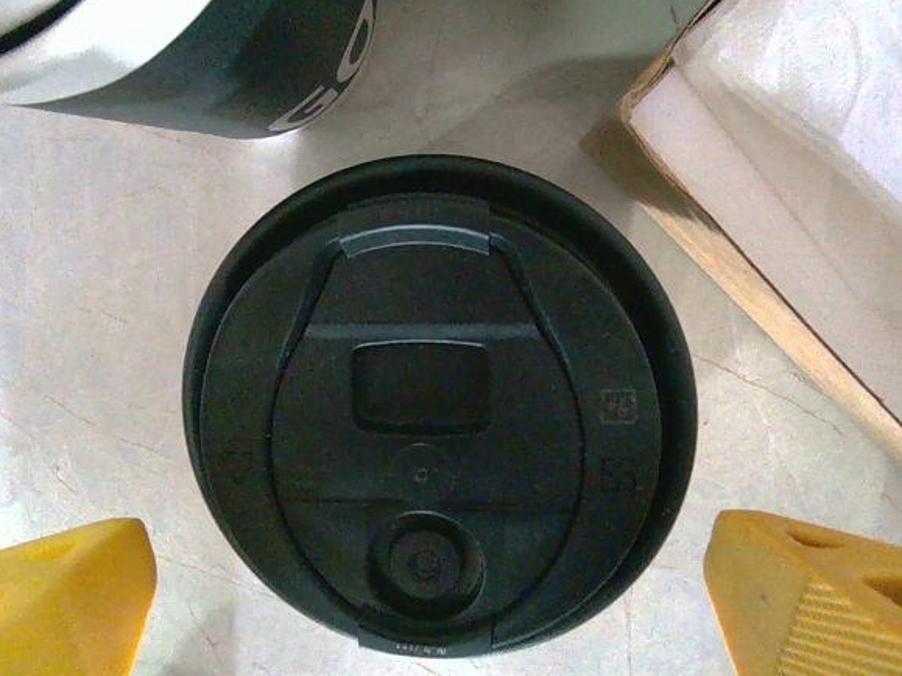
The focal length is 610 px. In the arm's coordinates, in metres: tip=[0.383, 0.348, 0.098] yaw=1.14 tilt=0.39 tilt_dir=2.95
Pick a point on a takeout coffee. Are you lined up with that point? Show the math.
Takeout coffee: at (441, 411)
Spot straight below the gripper: (429, 543)
Error right in the picture ≈ 0.002 m
Error up in the picture ≈ 0.021 m
Picture right, in the arm's axes = (cos(yaw), sin(yaw)) = (cos(1.14), sin(1.14)) = (0.418, 0.909)
Picture up, in the arm's axes = (-sin(yaw), cos(yaw)) = (-0.909, 0.418)
Move = error right × picture right + error up × picture up = 0.002 × (0.418, 0.909) + 0.021 × (-0.909, 0.418) = (-0.018, 0.011) m
Target = tip + move = (0.383, 0.348) + (-0.018, 0.011) = (0.365, 0.359) m
Distance to move = √((-0.018)² + 0.011²) = 0.021 m
Lined up (within 0.02 m)? 0.021 ≥ 0.02, so no
